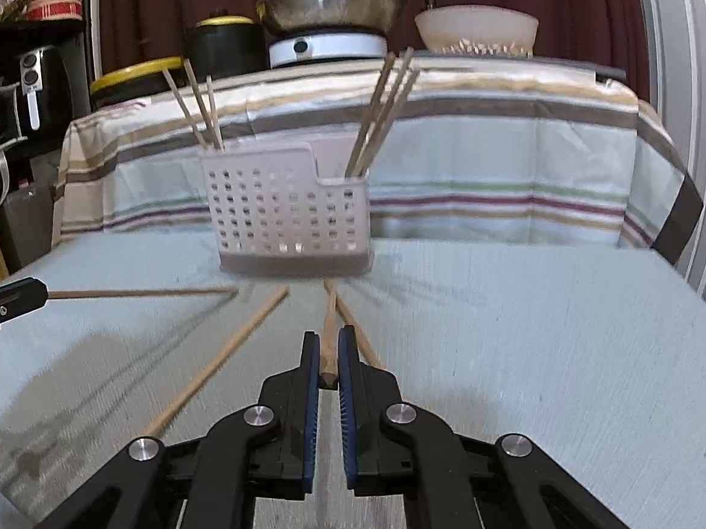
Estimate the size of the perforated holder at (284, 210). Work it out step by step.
Physical size ≈ 14.9 cm
Opposite edges: (283, 139), (287, 274)
Size in the image = √((287 - 283)² + (274 - 139)²) = 135 px
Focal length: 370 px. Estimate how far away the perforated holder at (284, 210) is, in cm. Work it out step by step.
Depth = focal length × physical size / size in the image = 370 × 14.9 / 135 = 40.8 cm
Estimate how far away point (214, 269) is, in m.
0.447
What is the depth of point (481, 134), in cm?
47.9
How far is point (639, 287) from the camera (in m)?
0.302
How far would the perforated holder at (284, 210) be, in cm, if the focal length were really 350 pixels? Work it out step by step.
Depth = focal length × physical size / size in the image = 350 × 14.9 / 135 = 38.6 cm
